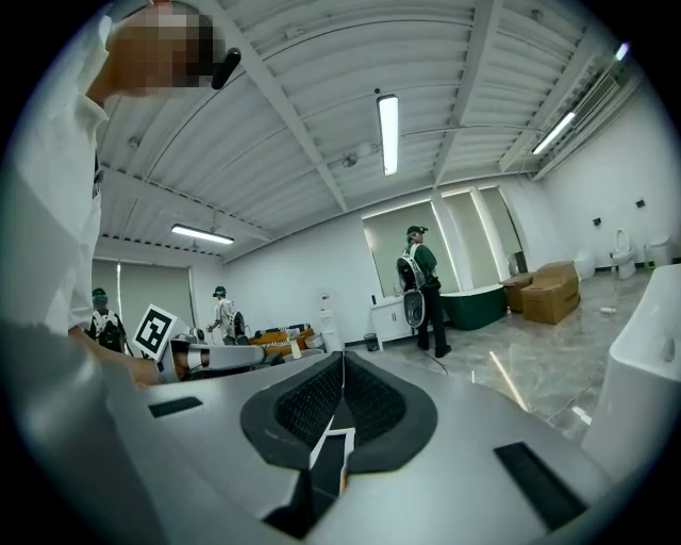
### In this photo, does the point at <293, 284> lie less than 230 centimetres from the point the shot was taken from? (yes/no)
no

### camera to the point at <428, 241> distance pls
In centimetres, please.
299.0 centimetres

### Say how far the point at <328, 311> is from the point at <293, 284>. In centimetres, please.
109.6 centimetres

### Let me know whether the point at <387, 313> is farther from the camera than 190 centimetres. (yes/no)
yes

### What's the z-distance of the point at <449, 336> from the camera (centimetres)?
220.3 centimetres

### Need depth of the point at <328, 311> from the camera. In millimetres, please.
2982 millimetres

